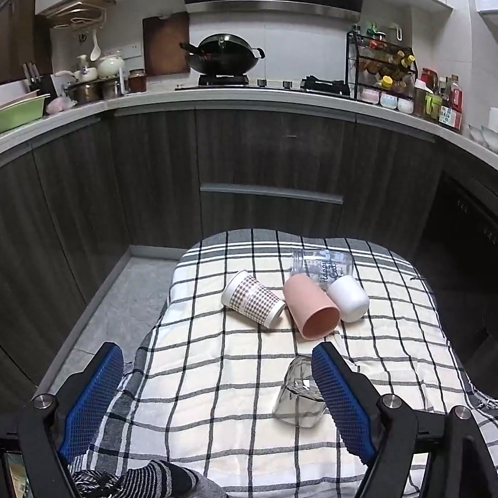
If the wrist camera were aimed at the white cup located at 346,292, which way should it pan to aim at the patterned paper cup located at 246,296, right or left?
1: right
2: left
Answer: 2
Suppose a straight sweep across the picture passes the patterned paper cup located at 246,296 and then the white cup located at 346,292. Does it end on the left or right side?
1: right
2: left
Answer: 1
